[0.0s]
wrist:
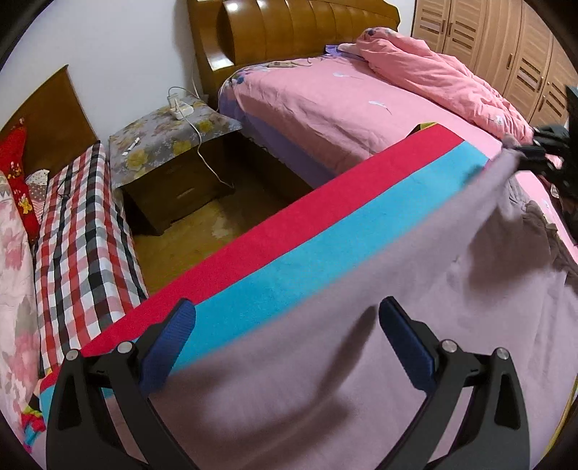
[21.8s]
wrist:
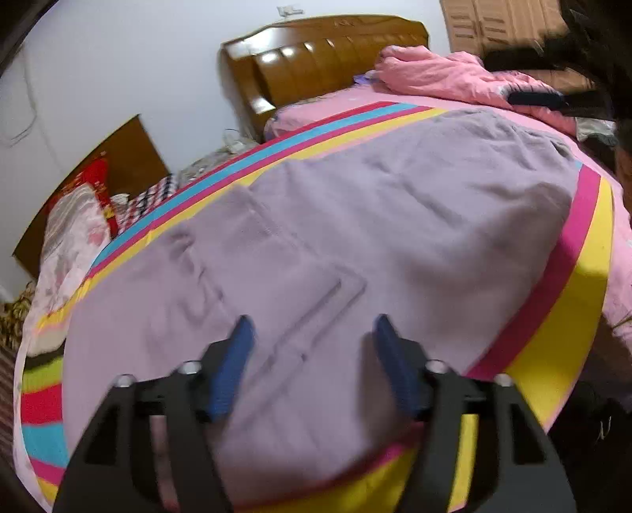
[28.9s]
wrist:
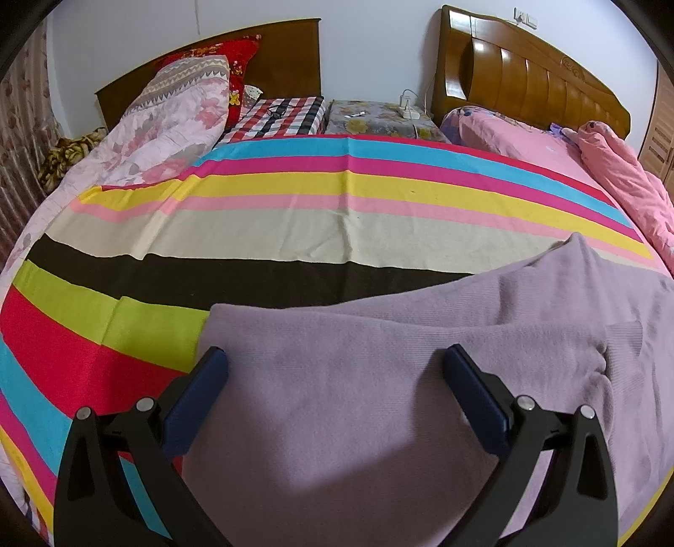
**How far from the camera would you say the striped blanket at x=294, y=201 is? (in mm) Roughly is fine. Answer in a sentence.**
That's 220 mm.

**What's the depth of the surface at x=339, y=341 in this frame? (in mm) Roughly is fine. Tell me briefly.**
Somewhere near 118 mm.

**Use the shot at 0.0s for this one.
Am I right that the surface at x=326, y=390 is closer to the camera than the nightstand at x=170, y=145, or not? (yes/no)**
yes

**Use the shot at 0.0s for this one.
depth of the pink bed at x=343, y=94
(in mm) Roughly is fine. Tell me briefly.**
Roughly 605 mm.

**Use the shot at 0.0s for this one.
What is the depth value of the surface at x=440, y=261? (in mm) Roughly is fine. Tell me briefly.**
Somewhere near 163 mm.

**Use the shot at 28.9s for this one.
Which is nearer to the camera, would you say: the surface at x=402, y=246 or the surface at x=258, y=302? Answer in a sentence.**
It's the surface at x=258, y=302.

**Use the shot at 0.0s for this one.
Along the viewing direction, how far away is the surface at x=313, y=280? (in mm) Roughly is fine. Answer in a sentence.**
The camera is 167 mm from the surface at x=313, y=280.

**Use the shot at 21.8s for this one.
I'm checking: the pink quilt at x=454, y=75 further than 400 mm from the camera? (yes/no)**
yes

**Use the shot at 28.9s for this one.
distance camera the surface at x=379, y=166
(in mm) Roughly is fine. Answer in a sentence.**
It's 266 mm away.

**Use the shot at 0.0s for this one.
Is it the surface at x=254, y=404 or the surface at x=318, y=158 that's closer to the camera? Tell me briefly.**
Closer: the surface at x=254, y=404

